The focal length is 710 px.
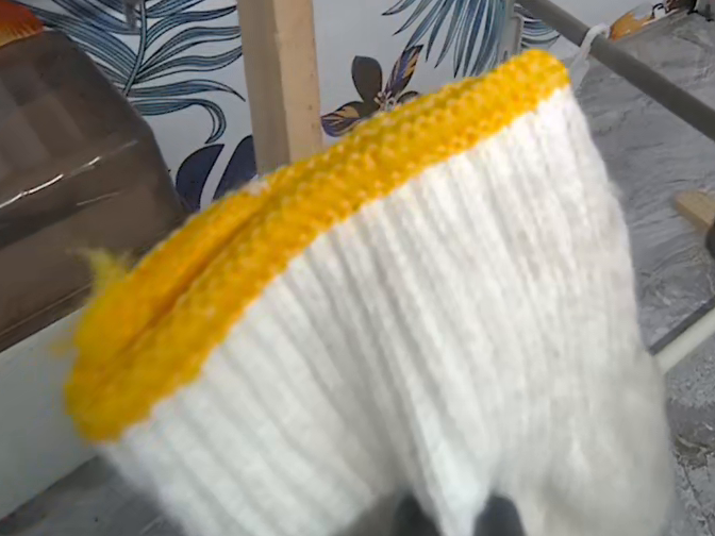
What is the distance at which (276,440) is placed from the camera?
0.098 m

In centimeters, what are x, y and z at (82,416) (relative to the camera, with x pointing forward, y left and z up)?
(10.1, 3.3, -1.6)

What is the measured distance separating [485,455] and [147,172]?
382 millimetres

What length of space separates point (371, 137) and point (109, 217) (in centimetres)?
37.1

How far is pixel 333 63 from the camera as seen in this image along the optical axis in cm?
68.4

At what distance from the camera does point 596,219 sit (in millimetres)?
100

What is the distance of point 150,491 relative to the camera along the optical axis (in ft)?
0.329

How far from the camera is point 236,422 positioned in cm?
9.7

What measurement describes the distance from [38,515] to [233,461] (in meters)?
0.482

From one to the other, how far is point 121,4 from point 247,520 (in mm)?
542

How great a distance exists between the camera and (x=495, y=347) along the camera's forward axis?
97mm

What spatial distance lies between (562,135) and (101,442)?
71 millimetres

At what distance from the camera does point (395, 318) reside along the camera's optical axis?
9.5 centimetres

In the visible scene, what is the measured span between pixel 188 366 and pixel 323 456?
0.067ft

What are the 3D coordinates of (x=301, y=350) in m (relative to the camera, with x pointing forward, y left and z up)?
(0.097, 0.006, -0.009)

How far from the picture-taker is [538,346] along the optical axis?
9.9 centimetres

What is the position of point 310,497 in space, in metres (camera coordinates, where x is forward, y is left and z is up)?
(0.100, 0.005, -0.027)

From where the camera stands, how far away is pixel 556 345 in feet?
0.328
